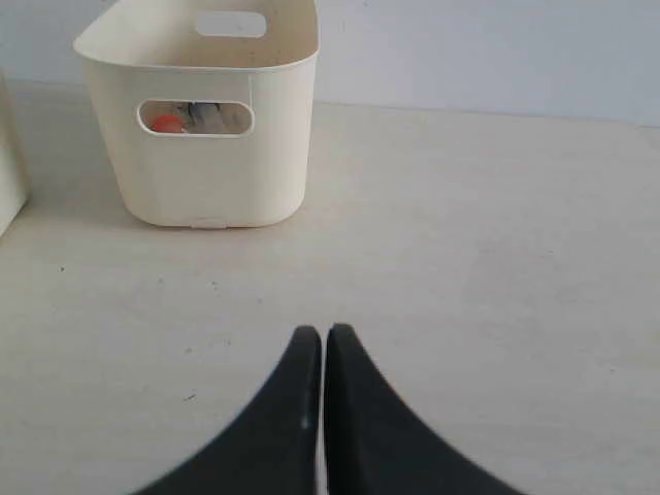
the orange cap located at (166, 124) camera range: 547 millimetres
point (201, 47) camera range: 569 millimetres
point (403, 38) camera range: 596 millimetres
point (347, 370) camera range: 93 millimetres
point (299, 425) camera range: 75 millimetres
